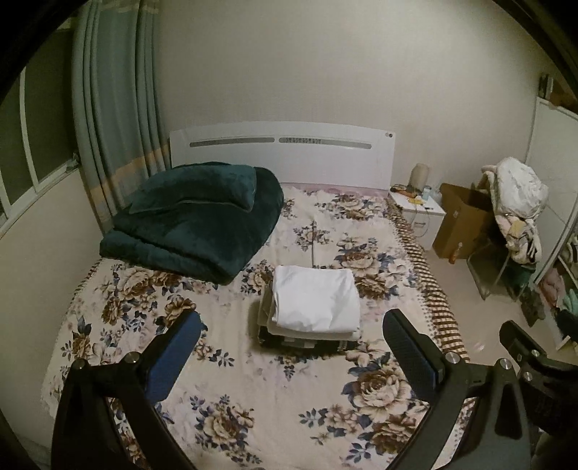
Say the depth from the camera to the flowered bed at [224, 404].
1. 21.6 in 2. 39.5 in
1
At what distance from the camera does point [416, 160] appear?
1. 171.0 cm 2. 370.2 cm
1
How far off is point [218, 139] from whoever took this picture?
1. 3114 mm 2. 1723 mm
2
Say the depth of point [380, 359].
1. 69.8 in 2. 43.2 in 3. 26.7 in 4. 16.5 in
3
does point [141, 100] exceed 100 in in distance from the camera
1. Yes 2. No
2
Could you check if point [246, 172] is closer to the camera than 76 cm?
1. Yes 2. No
2
